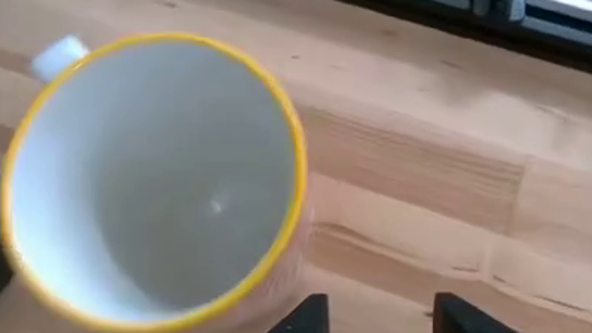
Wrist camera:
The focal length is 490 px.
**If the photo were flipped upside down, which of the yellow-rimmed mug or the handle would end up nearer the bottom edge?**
the handle

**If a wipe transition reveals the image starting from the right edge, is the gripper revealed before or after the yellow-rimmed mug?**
before

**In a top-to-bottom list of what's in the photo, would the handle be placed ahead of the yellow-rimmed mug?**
yes

